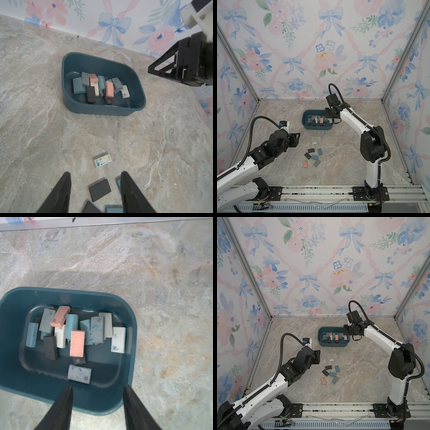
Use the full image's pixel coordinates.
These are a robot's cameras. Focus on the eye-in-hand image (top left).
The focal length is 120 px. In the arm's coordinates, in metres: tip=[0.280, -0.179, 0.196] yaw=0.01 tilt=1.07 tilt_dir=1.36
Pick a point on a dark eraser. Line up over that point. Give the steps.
Dark eraser: at (99, 190)
Where the gripper would land: (63, 183)
Gap right in the picture ≈ 0.076 m
Gap up in the picture ≈ -0.011 m
Picture right, in the arm's axes = (cos(yaw), sin(yaw)) = (cos(0.01), sin(0.01)) = (1.000, 0.010)
Picture up, in the arm's axes = (-sin(yaw), cos(yaw)) = (-0.010, 1.000)
Move = gap right × picture right + gap up × picture up = 0.076 × (1.000, 0.010) + (-0.011) × (-0.010, 1.000) = (0.076, -0.010) m
Target = tip + move = (0.280, -0.179) + (0.076, -0.010) = (0.356, -0.189) m
Length of the move = √(0.076² + (-0.010)²) = 0.077 m
Lined up before the move (within 0.02 m)? 0.077 ≥ 0.02, so no
